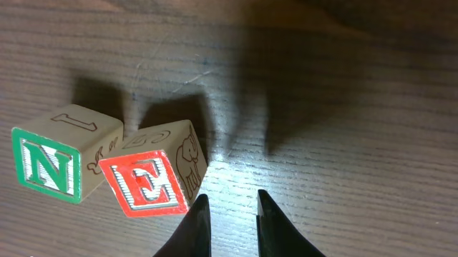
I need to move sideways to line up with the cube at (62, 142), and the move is 2.5 inches to the left.
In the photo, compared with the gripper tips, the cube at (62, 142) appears higher.
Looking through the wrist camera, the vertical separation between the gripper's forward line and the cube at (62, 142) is 1.1 inches up.
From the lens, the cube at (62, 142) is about 3.5 inches away.
